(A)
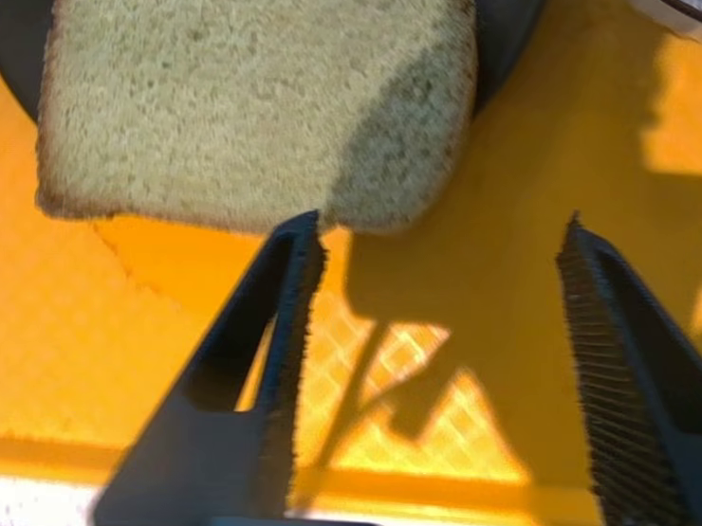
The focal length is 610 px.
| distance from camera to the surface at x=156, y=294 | 23.9 centimetres |
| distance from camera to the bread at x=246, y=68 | 19.0 centimetres |
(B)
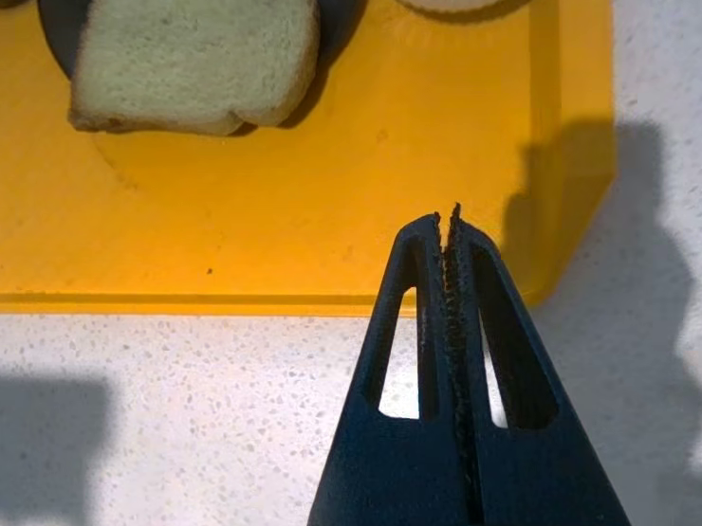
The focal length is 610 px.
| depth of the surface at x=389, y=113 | 34.4 centimetres |
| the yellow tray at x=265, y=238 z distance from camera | 35.2 centimetres |
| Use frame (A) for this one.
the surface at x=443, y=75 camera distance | 17.8 centimetres |
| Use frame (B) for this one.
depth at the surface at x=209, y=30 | 33.8 centimetres |
